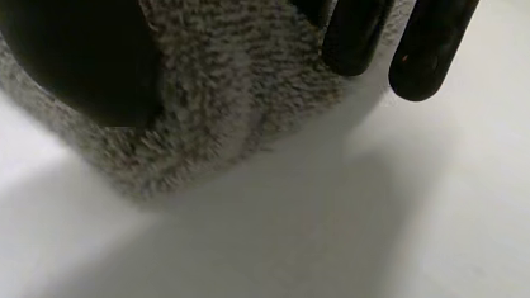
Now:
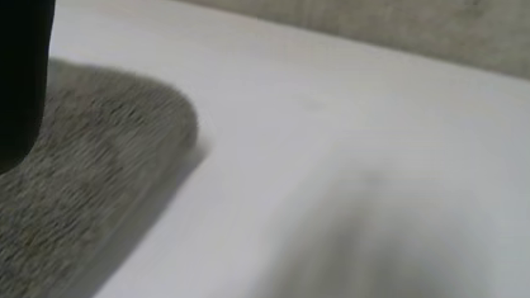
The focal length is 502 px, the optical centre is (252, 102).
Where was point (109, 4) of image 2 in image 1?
out of view
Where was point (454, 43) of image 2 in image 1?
out of view
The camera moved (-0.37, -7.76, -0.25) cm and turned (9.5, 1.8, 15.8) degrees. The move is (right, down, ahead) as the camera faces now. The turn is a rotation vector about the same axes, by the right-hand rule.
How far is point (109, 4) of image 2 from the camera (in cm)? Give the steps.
Same point in image 1: out of view, so can't triangulate
Estimated depth ≈ 73.0 cm
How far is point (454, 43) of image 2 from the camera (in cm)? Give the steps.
Same point in image 1: out of view, so can't triangulate
Estimated depth ≈ 61.2 cm
